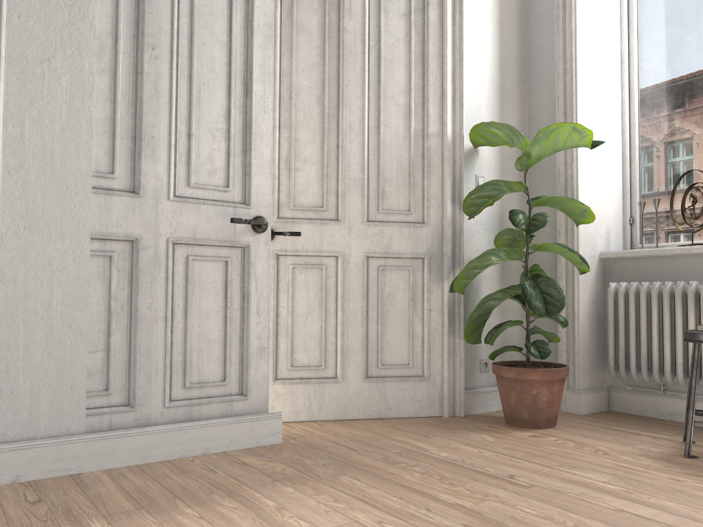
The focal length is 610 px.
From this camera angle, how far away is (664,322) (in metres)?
3.20

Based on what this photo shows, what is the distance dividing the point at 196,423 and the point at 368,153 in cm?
170

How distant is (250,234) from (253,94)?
640 millimetres

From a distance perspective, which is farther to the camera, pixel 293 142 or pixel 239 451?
pixel 293 142

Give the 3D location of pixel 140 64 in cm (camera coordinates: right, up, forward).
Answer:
(-86, 83, 249)

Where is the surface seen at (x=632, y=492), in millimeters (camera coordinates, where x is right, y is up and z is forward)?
(960, -764, 2079)

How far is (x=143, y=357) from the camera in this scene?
8.04 ft

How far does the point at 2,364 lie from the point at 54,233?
0.50 m

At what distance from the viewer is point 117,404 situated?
2.40 meters

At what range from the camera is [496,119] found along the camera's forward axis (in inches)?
146

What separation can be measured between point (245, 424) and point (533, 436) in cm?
136

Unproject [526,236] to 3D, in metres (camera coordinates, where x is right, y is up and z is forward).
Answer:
(0.95, 0.18, 3.32)

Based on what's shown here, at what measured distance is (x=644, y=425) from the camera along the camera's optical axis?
319cm

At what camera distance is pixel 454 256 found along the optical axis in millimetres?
3434

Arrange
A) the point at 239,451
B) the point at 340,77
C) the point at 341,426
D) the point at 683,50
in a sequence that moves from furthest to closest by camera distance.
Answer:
the point at 683,50 > the point at 340,77 > the point at 341,426 > the point at 239,451

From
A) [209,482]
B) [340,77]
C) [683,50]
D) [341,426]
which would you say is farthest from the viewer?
[683,50]

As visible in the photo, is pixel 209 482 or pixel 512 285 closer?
pixel 209 482

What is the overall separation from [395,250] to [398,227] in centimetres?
13

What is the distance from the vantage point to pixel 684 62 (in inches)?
141

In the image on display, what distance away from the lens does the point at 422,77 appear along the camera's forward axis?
11.3 feet

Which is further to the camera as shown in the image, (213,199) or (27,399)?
(213,199)

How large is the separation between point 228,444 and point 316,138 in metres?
1.66

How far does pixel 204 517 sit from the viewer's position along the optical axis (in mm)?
1818
